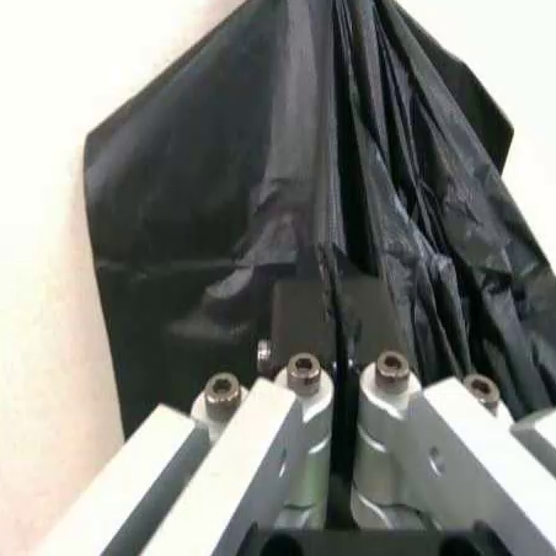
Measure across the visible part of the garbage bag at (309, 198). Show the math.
Physical span ≈ 21.0 cm
Edge pixels: (87, 205), (508, 193)
Span in pixels = √((508 − 87)² + (205 − 193)²) = 421 px
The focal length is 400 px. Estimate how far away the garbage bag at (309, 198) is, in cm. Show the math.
Depth = focal length × physical span / span in pixels = 400 × 21.0 / 421 = 20.0 cm
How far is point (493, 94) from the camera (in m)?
0.306
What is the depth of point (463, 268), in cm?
16.6
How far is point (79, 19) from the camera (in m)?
0.205
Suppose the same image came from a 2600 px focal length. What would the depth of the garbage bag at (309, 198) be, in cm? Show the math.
Depth = focal length × physical span / span in pixels = 2600 × 21.0 / 421 = 129.7 cm
